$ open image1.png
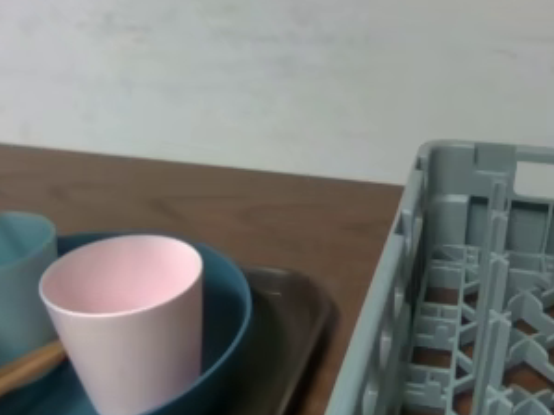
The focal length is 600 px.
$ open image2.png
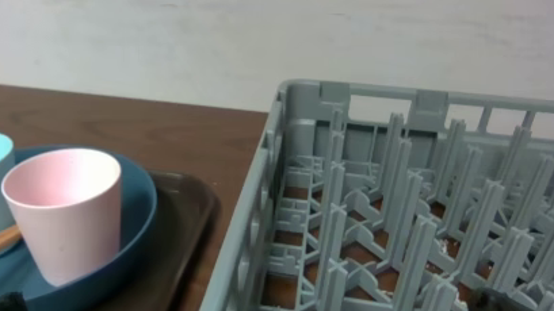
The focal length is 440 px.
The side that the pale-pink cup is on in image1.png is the left.
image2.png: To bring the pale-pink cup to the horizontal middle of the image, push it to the right.
